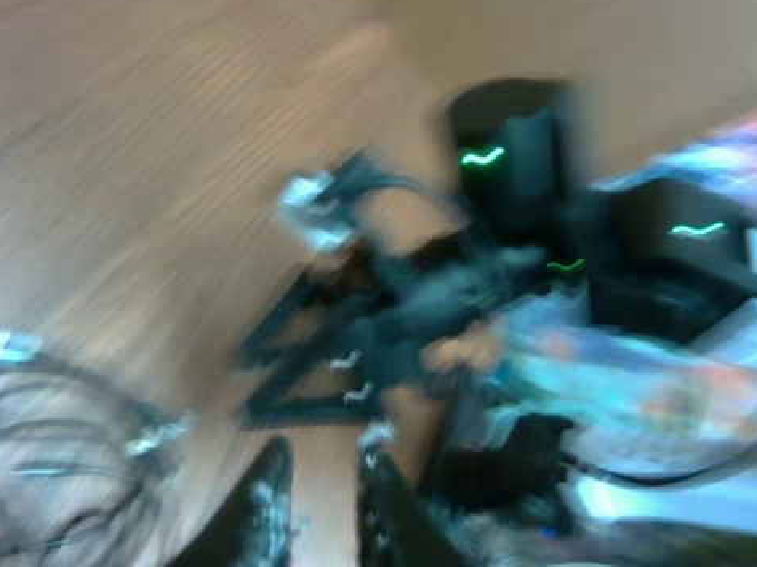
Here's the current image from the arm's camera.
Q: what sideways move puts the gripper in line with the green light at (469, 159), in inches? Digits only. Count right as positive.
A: 2.7
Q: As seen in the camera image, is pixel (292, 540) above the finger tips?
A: no
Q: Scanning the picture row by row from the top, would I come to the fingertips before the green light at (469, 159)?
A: no
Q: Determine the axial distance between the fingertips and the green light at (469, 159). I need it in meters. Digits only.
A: 0.190
